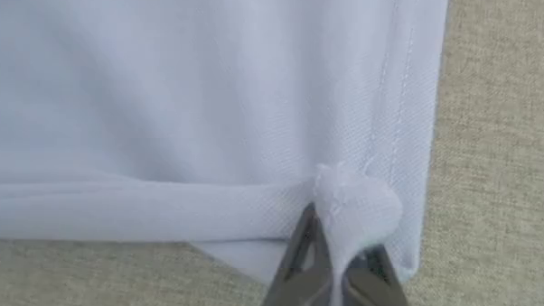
Operator: i need the depth for point (277,10)
A rough figure will do. Reply in plain English.
Robot: Seen from the camera, point (277,10) lies at a depth of 6 inches.
Operator: How far is it from point (16,296) over to point (277,10)? A rough figure will do. Reply in plain English.
Robot: Point (277,10) lies at a distance from point (16,296) of about 5 inches.
Operator: What distance is point (94,49) from the camera at? A rough figure will do. Reply in plain English.
Robot: From the viewpoint of this photo, point (94,49) is 6 inches away.
Operator: Tell me if point (16,296) is nearer to the camera than 3 inches.
Robot: No.
